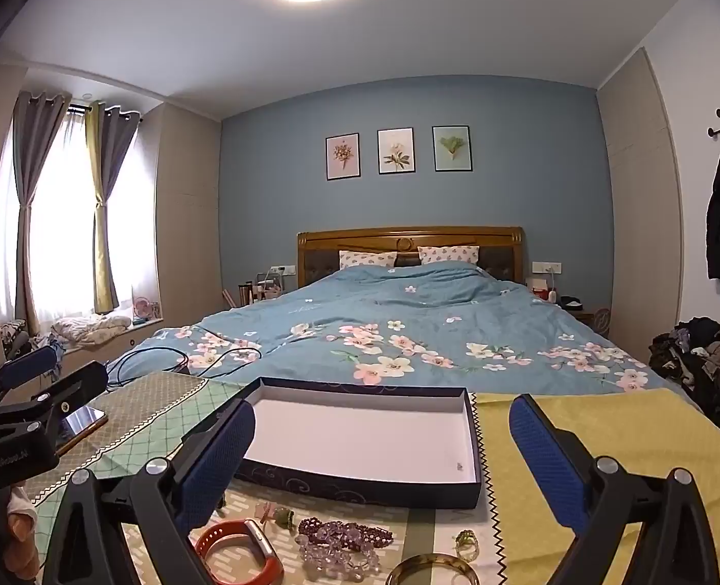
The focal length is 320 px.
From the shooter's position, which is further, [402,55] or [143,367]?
[402,55]

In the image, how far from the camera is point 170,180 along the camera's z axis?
2.26m

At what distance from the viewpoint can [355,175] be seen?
2509 millimetres

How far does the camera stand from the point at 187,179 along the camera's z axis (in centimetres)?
246.5

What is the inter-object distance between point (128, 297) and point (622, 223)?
416.4 cm

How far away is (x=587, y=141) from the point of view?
1.90m

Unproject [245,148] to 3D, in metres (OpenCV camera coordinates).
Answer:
(-1.161, -1.449, 2.764)

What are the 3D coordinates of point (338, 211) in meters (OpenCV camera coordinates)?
(-0.185, -0.685, 2.589)

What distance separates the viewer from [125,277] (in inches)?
85.99

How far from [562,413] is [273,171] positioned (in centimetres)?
291.3

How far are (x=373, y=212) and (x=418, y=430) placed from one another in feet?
7.61

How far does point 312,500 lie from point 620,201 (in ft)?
9.12

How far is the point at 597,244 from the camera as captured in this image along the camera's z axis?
201.9cm

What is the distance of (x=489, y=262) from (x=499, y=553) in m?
2.22

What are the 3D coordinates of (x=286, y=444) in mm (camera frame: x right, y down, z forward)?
(-87, 172, 323)

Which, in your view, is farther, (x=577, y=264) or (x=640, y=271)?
(x=577, y=264)

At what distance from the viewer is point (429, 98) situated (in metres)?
2.24

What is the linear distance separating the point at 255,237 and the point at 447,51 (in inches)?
91.83

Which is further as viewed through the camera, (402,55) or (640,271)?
(402,55)

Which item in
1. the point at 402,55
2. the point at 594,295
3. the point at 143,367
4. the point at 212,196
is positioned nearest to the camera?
the point at 143,367

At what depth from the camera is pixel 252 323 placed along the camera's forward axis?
131.7 cm

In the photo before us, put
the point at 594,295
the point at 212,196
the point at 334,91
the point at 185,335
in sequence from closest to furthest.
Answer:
the point at 185,335
the point at 594,295
the point at 334,91
the point at 212,196

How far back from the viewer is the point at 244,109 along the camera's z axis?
265.7cm
